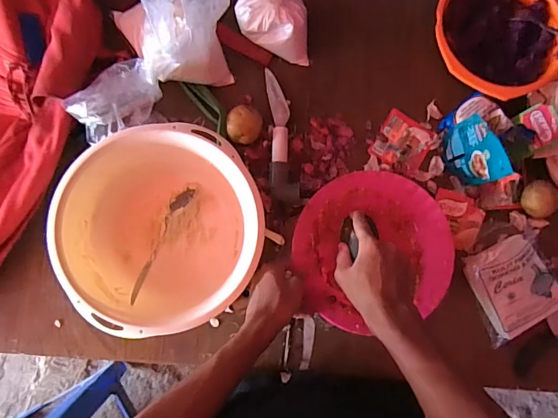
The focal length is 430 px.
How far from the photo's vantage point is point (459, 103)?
662 millimetres

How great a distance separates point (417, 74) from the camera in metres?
0.693

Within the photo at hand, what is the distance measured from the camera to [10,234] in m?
0.567

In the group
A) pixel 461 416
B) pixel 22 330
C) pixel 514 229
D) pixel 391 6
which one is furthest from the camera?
pixel 391 6

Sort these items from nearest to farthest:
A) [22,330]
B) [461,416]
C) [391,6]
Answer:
[461,416]
[22,330]
[391,6]

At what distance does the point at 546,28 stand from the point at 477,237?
13.35 inches

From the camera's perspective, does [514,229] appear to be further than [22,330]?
Yes

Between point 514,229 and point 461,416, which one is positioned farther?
point 514,229

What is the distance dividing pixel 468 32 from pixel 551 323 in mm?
458

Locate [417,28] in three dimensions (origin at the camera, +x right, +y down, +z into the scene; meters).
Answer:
(0.226, -0.292, 0.711)

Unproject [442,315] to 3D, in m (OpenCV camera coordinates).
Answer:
(0.239, 0.157, 0.623)

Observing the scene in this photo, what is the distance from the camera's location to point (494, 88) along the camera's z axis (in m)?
0.627

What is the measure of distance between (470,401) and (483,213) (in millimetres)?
353

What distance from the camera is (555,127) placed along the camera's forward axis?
0.612 meters

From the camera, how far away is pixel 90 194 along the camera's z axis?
1.838 ft

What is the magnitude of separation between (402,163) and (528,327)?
0.979 feet

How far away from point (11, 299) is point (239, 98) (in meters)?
0.422

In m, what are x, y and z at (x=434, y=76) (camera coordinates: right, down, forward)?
(0.248, -0.209, 0.691)

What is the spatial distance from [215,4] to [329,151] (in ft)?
0.818

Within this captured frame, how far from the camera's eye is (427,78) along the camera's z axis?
0.690 metres

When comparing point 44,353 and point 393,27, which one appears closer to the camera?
point 44,353

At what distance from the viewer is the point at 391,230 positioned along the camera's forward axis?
62.3 cm

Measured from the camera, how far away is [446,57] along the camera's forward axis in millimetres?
622
